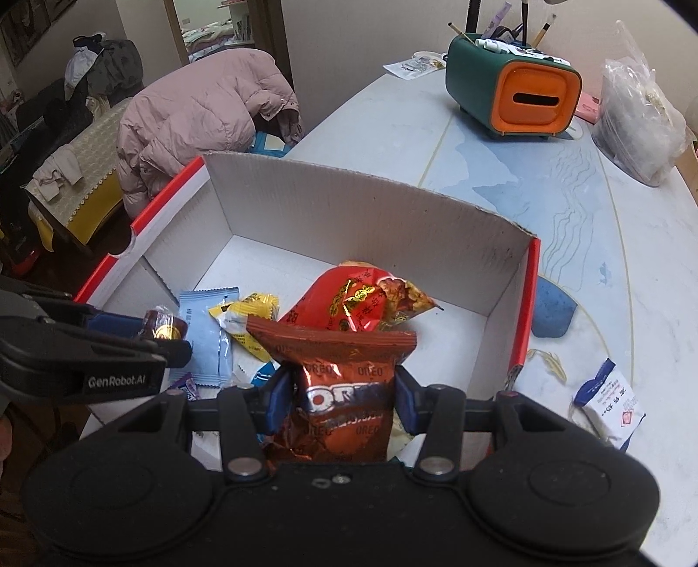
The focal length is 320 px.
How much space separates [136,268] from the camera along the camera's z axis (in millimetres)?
219

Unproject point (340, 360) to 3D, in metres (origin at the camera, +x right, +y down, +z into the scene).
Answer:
(-0.001, 0.025, 0.125)

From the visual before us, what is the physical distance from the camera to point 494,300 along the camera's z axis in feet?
0.799

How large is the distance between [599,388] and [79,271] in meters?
1.848

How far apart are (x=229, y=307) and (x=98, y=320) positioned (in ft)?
0.355

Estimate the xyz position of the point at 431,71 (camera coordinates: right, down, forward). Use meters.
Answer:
(0.199, -0.504, 0.577)

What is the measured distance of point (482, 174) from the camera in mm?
372

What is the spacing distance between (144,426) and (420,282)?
23.7 centimetres

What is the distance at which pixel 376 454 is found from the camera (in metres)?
0.122

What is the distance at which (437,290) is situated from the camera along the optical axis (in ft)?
0.880

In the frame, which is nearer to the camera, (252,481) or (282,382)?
(252,481)

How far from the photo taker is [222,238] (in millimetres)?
317

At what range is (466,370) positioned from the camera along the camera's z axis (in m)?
0.244

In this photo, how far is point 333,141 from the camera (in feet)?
1.387

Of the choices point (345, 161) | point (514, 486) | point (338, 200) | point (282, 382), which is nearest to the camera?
point (514, 486)

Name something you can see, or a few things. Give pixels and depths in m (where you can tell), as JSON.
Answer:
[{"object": "box", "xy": [349, 210], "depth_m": 0.241}, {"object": "marble table", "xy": [501, 174], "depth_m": 0.373}, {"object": "plastic bag", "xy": [641, 126]}, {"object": "brown Oreo pack", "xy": [340, 392], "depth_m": 0.119}, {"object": "white sachet", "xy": [608, 403], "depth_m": 0.197}]

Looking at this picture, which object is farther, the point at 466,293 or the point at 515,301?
the point at 466,293

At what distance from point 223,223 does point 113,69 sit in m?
1.605
